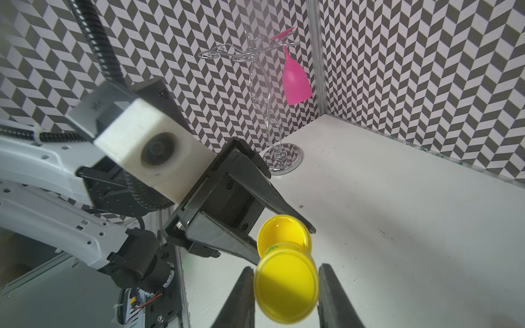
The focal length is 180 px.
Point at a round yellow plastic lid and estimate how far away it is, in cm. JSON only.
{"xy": [283, 228], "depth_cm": 11.4}
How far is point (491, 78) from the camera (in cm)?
35.5
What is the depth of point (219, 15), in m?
0.532
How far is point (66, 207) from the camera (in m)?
0.304
